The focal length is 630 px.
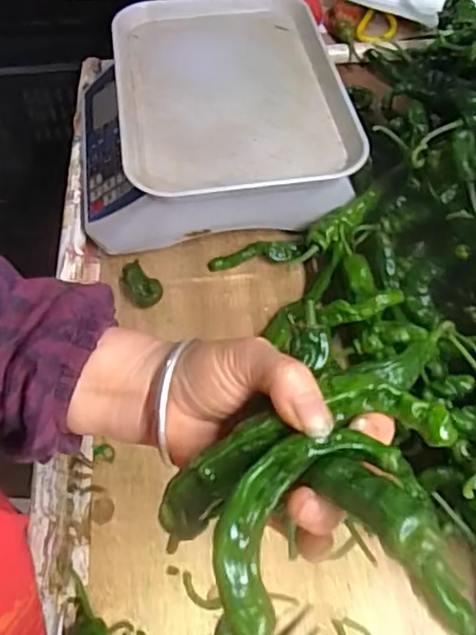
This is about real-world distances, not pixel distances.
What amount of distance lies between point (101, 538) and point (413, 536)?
309mm

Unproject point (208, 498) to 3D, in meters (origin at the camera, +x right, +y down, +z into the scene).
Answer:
(-0.014, 0.077, 0.306)

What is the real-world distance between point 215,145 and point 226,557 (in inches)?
15.01

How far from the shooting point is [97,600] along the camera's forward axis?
19.05 inches

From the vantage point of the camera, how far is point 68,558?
1.610 ft

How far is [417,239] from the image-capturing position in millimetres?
557

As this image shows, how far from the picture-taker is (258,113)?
0.570 metres

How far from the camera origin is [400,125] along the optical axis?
1.919 ft

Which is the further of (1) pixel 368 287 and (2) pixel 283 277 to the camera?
(2) pixel 283 277

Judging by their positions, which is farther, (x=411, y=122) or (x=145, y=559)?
(x=411, y=122)

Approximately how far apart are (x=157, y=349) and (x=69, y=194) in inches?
13.16

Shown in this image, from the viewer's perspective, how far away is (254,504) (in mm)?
276

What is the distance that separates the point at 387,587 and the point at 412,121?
37.8 cm

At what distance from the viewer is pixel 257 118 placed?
567 millimetres

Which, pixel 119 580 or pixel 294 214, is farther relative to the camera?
pixel 294 214

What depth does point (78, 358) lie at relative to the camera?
349 millimetres

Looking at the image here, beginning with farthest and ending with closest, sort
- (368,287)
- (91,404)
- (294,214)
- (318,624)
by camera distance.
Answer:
1. (294,214)
2. (368,287)
3. (318,624)
4. (91,404)

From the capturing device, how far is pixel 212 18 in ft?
2.125

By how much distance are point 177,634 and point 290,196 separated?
340 mm

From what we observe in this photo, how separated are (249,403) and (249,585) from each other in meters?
0.078

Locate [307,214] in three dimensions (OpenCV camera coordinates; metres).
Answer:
(0.066, -0.101, 0.597)

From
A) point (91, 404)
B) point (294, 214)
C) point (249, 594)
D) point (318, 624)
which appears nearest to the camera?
point (249, 594)

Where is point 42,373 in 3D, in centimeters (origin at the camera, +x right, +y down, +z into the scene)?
(-10.0, 2.6, 33.0)
